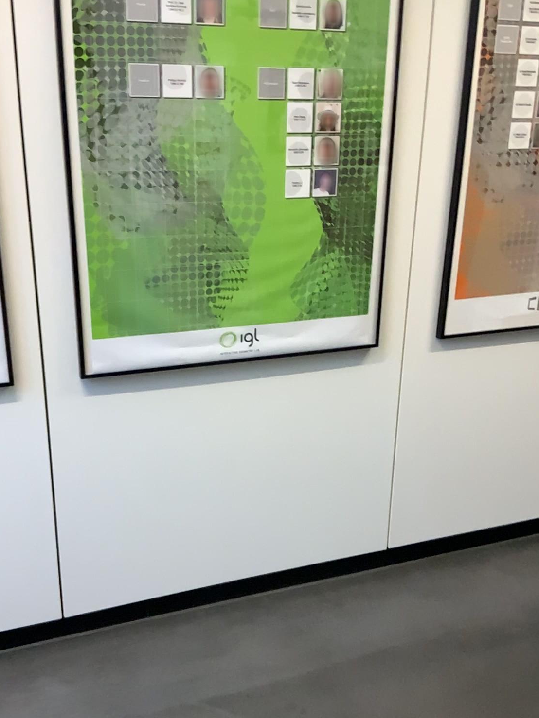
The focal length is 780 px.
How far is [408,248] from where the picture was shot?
2.38 metres

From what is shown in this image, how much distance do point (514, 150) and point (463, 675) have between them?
1569mm

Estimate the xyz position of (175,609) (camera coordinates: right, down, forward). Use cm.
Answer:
(-30, 80, 246)

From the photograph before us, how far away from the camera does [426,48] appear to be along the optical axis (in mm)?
2218

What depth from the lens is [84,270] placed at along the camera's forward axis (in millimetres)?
2017

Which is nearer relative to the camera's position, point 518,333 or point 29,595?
point 29,595

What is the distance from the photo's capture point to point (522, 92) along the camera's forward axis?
2.34 metres

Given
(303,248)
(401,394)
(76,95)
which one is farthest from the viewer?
(401,394)

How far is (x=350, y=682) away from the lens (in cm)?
219

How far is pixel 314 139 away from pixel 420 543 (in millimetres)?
1474

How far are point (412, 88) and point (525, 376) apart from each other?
3.53 ft

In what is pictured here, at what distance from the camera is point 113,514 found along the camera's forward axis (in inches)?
89.7

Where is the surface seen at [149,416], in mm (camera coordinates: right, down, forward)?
(-345, 166, 2230)

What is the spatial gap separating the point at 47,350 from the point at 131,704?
38.8 inches

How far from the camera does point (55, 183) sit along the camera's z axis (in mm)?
1938

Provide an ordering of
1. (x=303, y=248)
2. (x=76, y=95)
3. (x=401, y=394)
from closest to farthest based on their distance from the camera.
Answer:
(x=76, y=95), (x=303, y=248), (x=401, y=394)

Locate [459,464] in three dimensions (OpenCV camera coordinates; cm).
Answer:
(67, 37, 273)

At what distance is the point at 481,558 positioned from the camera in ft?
9.18

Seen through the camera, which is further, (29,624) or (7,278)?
(29,624)

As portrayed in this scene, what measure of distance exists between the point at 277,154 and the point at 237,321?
47 cm

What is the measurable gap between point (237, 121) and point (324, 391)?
0.86m

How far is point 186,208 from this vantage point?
2059 millimetres
